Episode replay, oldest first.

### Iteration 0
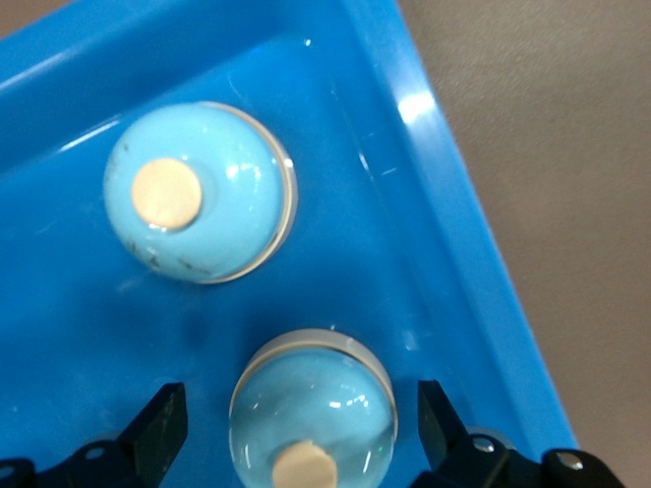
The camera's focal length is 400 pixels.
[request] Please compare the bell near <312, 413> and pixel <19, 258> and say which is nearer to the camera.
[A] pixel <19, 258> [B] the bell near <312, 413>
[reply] B
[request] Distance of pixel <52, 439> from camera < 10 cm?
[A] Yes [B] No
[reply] B

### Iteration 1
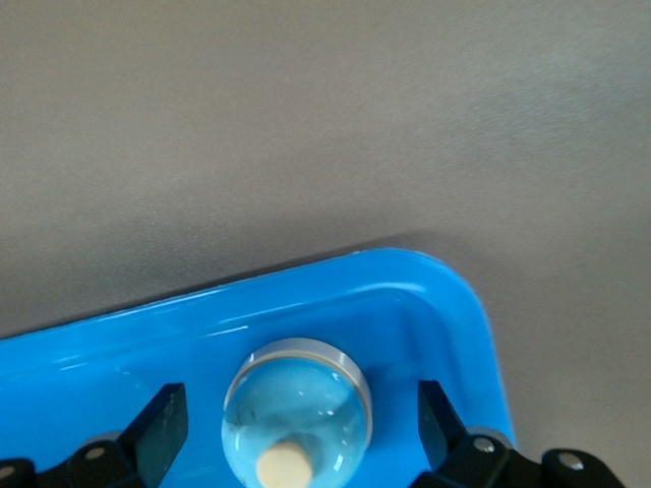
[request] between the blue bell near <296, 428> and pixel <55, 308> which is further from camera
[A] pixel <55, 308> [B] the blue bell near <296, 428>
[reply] A

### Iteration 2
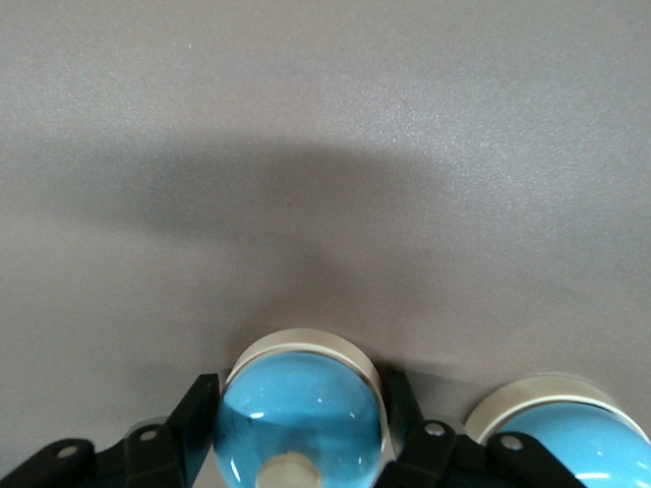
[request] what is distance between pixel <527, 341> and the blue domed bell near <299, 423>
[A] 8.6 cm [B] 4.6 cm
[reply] A
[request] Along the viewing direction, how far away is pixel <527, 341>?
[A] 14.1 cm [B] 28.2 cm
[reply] A
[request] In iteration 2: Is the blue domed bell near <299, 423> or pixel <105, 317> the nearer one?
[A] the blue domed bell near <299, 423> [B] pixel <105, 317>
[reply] A
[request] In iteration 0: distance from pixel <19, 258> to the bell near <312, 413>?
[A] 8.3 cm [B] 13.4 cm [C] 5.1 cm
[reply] B
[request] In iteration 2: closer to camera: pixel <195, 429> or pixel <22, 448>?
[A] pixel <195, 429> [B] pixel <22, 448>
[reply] A
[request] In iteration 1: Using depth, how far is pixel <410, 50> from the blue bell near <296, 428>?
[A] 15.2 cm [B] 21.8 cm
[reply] A
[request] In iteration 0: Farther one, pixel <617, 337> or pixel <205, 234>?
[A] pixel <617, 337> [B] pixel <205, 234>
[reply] A
